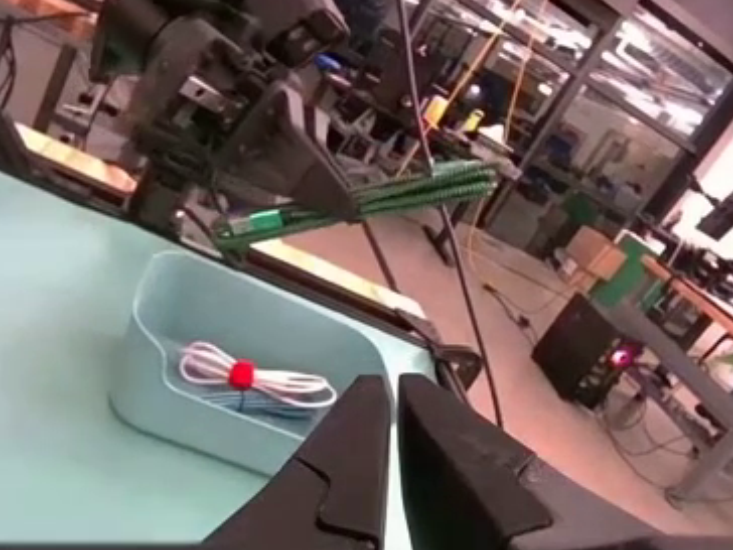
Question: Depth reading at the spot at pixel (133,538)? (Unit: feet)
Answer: 1.2 feet

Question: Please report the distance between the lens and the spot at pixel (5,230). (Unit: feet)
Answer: 1.8 feet

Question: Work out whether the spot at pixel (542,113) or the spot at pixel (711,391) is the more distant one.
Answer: The spot at pixel (542,113)

